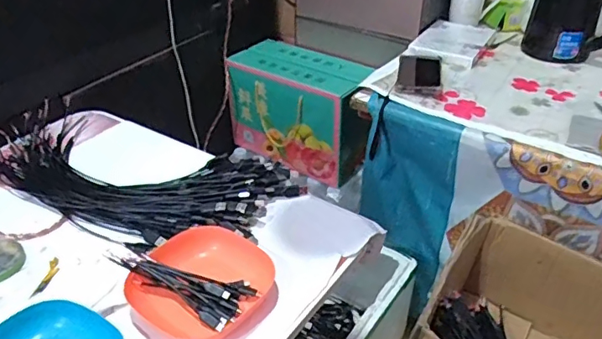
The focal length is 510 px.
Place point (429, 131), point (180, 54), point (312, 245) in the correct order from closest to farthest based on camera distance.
point (312, 245) < point (429, 131) < point (180, 54)

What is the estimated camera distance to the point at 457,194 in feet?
2.871

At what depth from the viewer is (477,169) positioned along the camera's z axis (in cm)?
80.7

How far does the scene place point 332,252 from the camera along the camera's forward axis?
601 mm

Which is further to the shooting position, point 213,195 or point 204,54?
point 204,54

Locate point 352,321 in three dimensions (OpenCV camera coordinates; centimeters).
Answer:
(11.1, 32.8, 110.3)

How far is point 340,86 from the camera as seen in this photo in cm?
106.5

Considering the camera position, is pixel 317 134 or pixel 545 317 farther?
pixel 317 134

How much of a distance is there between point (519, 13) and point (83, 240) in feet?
3.288

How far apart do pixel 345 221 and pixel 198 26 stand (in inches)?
24.61

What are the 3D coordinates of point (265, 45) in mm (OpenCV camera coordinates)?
(-84, -293, 1211)

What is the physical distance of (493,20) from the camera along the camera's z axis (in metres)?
1.133

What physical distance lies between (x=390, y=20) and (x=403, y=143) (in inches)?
14.43

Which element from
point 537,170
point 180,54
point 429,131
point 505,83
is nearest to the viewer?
point 537,170

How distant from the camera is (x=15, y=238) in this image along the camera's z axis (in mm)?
627

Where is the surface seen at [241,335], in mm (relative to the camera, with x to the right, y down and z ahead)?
(-59, 165, 510)

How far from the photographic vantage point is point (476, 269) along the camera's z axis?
0.860m

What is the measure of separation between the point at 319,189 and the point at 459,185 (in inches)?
15.54

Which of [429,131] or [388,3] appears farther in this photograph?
[388,3]

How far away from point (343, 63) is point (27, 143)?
2.167 feet

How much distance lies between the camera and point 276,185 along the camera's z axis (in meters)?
0.685

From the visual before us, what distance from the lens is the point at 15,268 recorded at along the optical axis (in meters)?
0.596

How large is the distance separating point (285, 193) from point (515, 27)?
0.752 metres
